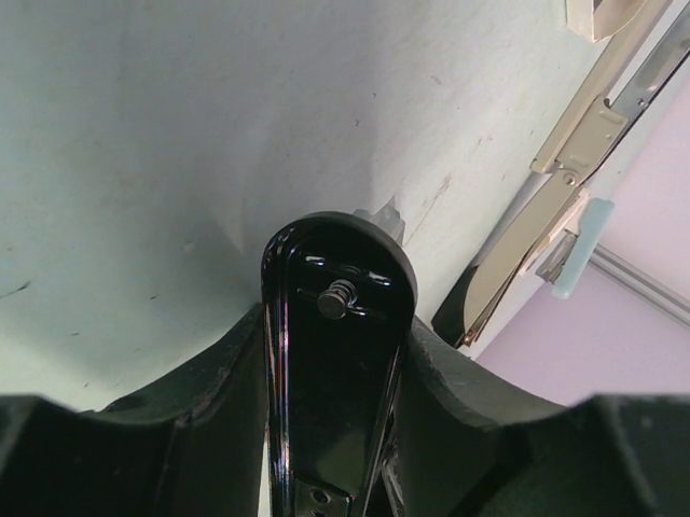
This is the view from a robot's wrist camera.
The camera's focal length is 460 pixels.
Can you tell me whether the glossy black stapler at (339, 268) or the spot at pixel (637, 36) is closer to the camera?
A: the spot at pixel (637, 36)
B: the glossy black stapler at (339, 268)
B
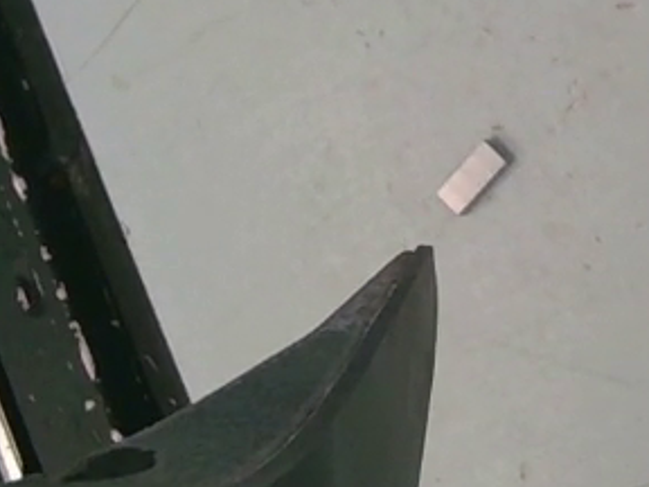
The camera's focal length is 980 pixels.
Can you tell me whether the spot at pixel (16, 95) or the spot at pixel (366, 438) is closer to the camera?
A: the spot at pixel (16, 95)
B: the spot at pixel (366, 438)
B
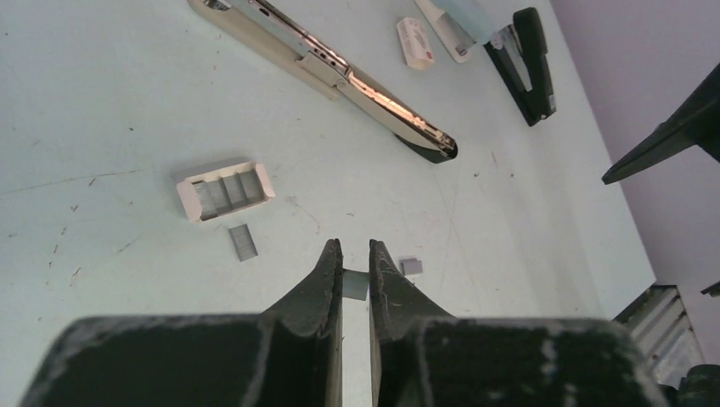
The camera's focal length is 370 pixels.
Can you tell me whether the spot at pixel (64, 286) or the pale green table at (102, 102) is closer to the camera?
A: the pale green table at (102, 102)
B: the spot at pixel (64, 286)
B
